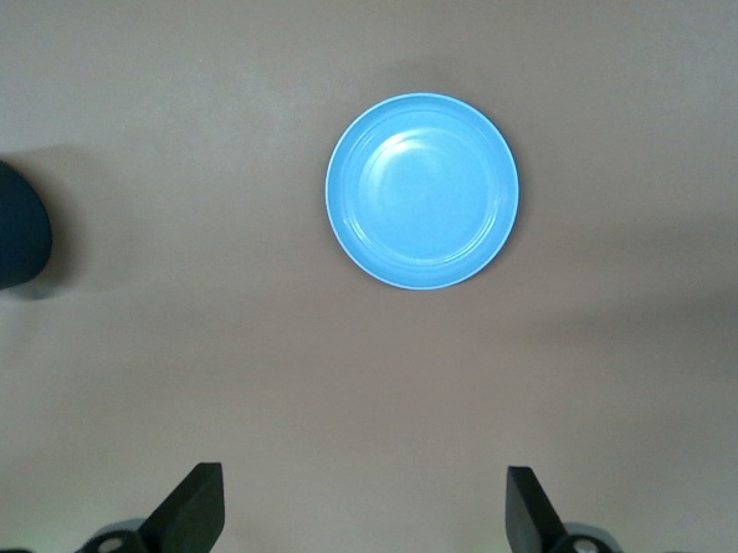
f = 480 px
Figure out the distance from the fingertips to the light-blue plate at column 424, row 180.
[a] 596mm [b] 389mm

[b] 389mm

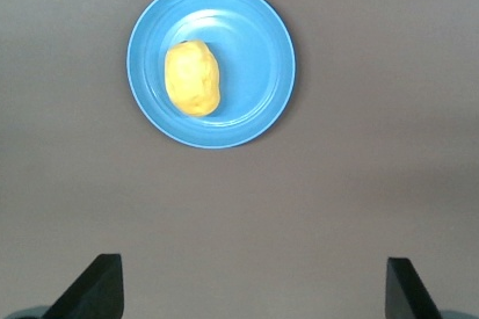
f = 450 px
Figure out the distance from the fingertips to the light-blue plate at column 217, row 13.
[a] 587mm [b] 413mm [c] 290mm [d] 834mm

[b] 413mm

